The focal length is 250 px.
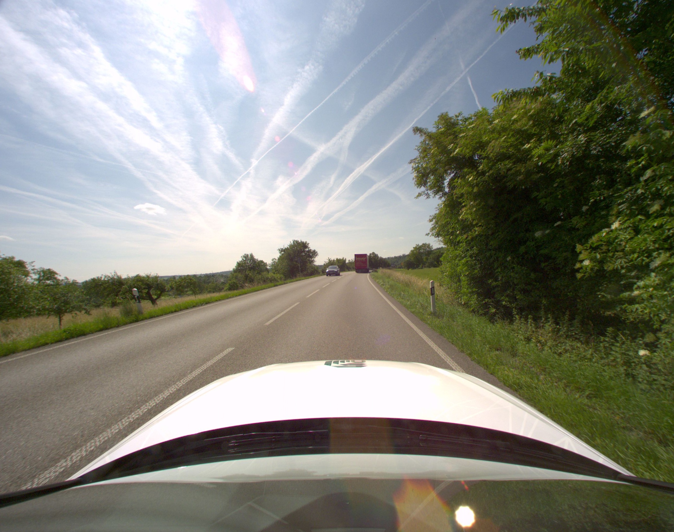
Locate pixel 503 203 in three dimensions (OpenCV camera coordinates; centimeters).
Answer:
(408, -154, 638)

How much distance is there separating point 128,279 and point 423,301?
27660 mm

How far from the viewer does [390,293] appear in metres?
12.8

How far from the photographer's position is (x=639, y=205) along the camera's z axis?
359cm

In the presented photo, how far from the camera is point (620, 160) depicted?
3.76 m

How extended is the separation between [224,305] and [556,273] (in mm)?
11286

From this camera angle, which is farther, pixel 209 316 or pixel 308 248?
pixel 308 248

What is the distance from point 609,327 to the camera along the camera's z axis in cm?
454

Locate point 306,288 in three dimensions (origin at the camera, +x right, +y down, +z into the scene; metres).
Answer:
(-2.38, 1.64, 17.29)

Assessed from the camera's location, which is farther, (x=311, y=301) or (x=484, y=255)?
(x=311, y=301)

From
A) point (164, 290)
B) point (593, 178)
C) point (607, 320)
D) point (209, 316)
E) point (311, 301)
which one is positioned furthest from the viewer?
point (164, 290)

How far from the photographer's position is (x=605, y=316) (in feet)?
18.9

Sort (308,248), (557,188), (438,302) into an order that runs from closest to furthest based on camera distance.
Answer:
(557,188), (438,302), (308,248)

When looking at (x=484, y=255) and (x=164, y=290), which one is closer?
(x=484, y=255)

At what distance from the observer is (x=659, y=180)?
11.8ft

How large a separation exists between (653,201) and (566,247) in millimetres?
2249

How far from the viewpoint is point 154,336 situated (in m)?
5.77

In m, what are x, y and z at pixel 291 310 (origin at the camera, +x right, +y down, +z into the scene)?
(-1.74, 1.56, 8.75)

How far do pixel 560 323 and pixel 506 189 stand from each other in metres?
3.36

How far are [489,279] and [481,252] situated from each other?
2.71 feet

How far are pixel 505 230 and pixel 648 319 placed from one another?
3551 millimetres

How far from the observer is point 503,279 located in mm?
6996

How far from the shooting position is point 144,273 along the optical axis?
82.6 ft
